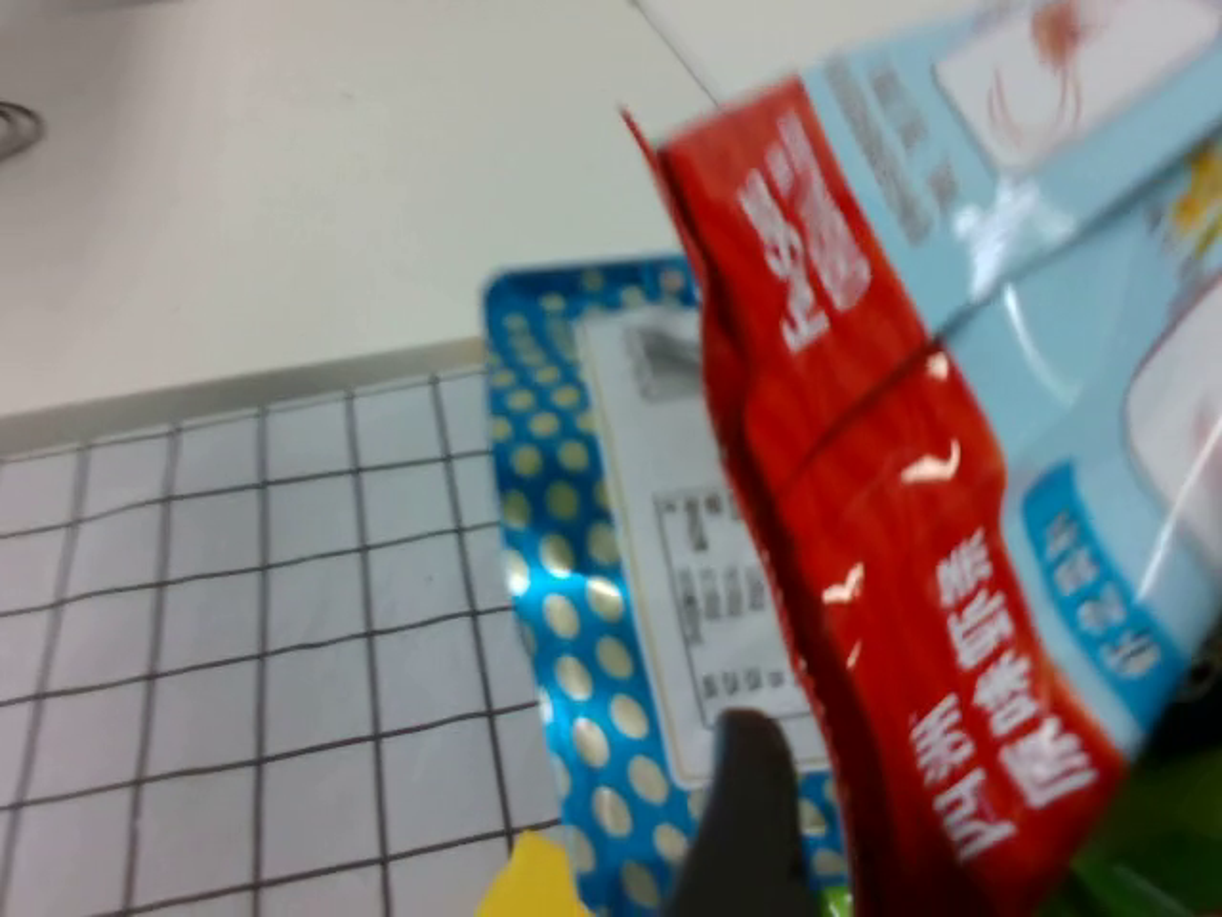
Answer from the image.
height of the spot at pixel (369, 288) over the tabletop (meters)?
0.000
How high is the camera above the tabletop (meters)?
0.344
